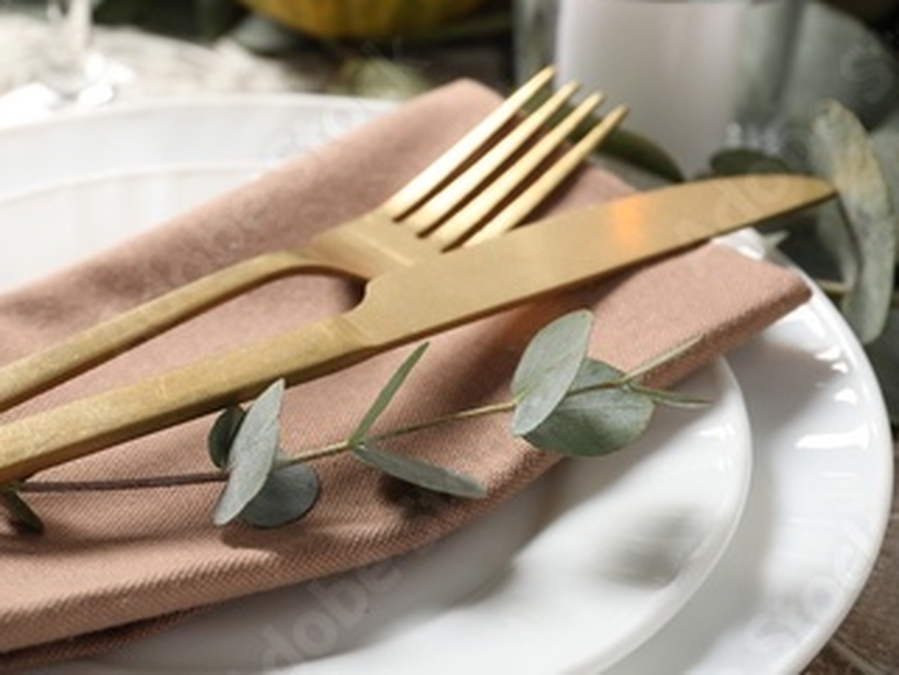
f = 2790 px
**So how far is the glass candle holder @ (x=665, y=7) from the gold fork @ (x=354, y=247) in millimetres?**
Around 119 mm.

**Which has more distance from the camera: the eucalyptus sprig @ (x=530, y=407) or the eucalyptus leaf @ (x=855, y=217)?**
The eucalyptus leaf.

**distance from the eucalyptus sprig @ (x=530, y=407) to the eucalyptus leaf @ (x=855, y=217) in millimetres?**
Around 113 mm.

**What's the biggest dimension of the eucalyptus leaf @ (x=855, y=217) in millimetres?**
Around 46 mm.

